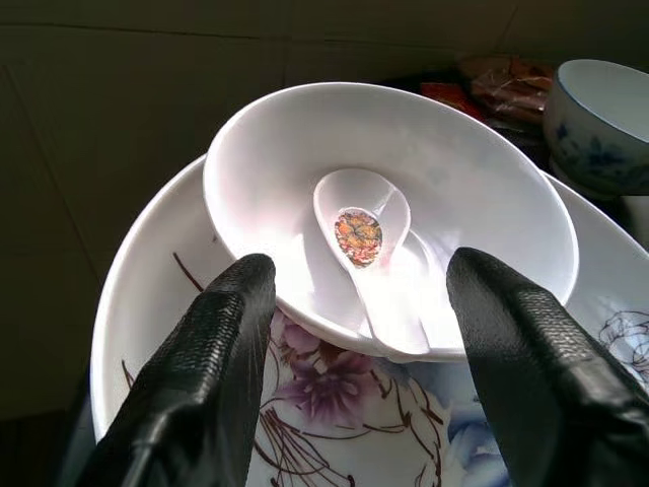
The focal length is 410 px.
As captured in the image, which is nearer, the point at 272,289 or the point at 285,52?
the point at 272,289

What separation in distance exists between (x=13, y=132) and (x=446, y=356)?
1.188 feet

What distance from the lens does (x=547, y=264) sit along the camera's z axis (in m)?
0.145

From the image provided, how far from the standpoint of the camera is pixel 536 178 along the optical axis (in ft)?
0.543

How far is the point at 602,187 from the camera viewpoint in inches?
9.82

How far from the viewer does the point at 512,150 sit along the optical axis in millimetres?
174

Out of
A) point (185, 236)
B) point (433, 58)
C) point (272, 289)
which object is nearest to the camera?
point (272, 289)

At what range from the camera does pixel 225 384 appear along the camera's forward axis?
0.062 m

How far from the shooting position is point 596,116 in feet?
0.729

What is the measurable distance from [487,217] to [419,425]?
91 mm

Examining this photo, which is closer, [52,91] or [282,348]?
[282,348]

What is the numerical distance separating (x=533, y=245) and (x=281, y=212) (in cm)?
10.1

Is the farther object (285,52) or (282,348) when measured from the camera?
(285,52)

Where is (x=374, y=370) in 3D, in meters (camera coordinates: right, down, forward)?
(0.018, 0.049, 0.148)

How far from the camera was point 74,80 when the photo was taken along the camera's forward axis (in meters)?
0.297

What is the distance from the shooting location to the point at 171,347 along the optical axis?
6.5 cm

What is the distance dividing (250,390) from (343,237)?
0.105m

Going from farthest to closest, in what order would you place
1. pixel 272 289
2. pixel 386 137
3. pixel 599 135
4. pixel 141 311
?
pixel 599 135, pixel 386 137, pixel 141 311, pixel 272 289

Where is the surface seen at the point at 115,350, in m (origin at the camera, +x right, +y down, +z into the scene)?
(-0.061, 0.034, 0.119)

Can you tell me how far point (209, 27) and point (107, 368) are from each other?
0.849 ft

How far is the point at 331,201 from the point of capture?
18.4 cm

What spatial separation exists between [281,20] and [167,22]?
0.080m

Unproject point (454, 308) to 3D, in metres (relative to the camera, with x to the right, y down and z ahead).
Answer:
(0.033, 0.019, 0.105)
